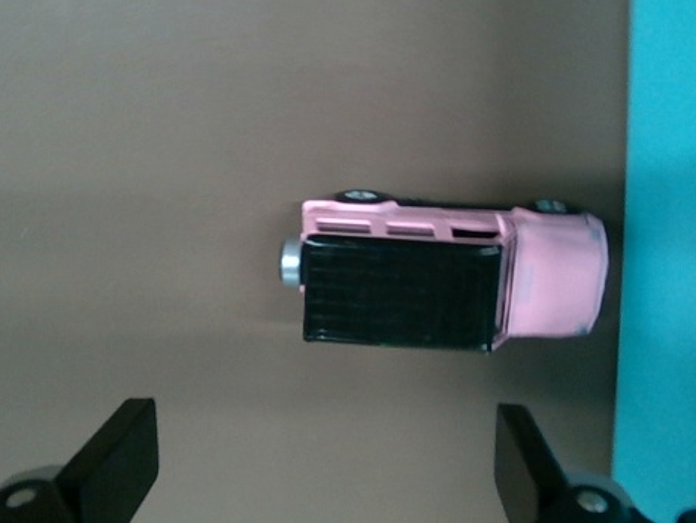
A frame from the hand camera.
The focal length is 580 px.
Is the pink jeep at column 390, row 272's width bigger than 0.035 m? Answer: yes
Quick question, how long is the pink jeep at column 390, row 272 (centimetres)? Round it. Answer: 13
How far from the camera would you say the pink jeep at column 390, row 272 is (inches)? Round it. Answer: 8
